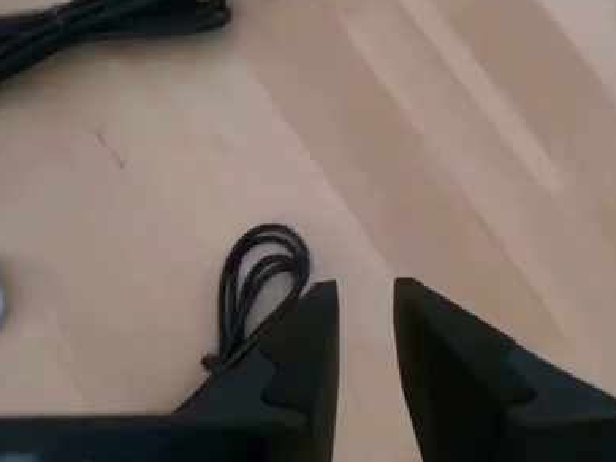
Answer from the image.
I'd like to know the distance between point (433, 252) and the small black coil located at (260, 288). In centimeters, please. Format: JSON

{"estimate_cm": 7.8}

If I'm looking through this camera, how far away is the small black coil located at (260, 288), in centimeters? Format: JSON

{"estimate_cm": 22.5}

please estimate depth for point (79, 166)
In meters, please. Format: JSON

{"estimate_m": 0.231}

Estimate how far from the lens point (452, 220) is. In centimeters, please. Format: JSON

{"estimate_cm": 23.2}

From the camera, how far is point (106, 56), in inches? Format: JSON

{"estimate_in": 9.4}

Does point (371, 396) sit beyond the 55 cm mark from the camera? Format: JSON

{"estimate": false}

